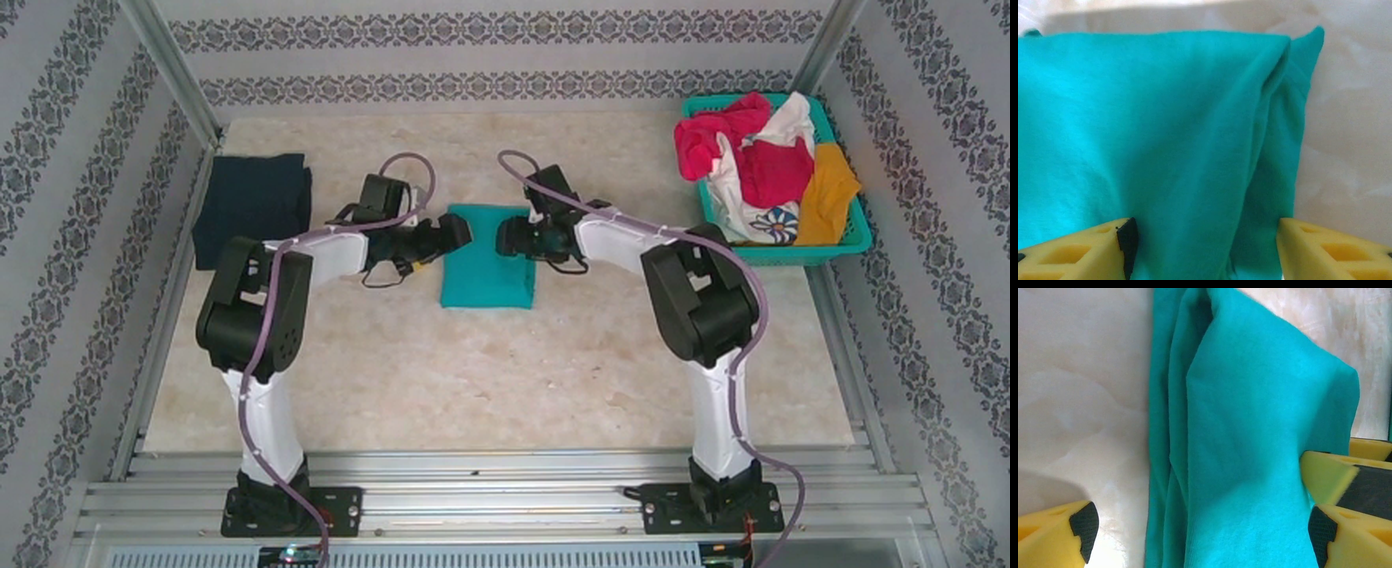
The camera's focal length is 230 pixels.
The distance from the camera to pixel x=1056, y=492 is 8.7 cm.
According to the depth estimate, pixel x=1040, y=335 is 8.1 cm from the camera.
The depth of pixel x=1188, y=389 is 10.0 cm.
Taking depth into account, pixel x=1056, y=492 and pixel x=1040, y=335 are 5.8 cm apart.
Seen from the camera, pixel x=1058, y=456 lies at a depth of 8.7 cm.
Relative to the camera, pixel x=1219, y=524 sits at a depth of 10.6 cm.
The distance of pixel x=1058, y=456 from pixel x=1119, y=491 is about 3.0 cm.
